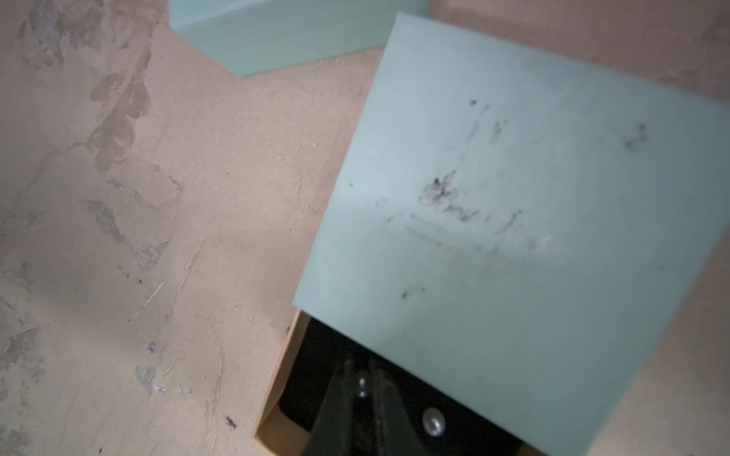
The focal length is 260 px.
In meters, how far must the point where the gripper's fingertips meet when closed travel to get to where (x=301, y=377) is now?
0.028

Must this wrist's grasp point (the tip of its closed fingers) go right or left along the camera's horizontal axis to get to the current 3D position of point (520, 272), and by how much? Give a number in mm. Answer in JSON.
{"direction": "right", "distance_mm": 44}

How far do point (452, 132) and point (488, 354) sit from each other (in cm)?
6.0

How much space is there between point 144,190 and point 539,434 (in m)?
0.206

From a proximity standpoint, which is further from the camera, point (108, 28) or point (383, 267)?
point (108, 28)

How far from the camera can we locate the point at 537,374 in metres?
0.070

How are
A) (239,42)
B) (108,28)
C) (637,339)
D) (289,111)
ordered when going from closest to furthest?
(637,339) → (239,42) → (289,111) → (108,28)

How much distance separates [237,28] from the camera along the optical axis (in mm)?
97

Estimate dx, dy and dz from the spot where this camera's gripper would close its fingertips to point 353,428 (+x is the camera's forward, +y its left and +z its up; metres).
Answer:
(0.002, 0.003, -0.021)

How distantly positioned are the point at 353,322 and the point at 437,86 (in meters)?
0.072

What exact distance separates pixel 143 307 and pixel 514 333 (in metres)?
0.194

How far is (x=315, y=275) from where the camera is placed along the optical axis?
8.5 cm

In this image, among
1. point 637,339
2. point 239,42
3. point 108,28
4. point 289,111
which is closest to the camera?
point 637,339

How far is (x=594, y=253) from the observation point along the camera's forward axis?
66 mm

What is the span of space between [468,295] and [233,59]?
131 millimetres

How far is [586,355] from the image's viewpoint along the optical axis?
6.6cm

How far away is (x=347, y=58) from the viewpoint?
4.59 inches

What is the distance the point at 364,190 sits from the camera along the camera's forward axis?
82 millimetres

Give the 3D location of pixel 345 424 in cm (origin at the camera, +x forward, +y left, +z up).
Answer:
(6.5, 0.4, -4.7)

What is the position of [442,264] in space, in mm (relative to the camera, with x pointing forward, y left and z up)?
(76, -24, -10)

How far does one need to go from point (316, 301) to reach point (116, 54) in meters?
0.185

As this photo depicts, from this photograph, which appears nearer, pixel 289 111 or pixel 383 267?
pixel 383 267

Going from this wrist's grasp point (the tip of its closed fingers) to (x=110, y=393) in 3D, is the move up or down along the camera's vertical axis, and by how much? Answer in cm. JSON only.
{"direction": "down", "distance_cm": 5.1}

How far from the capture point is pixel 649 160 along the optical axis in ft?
0.204

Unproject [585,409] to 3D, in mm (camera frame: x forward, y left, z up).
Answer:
(67, -59, -45)

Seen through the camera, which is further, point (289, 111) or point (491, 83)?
point (289, 111)

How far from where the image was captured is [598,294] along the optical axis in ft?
0.215
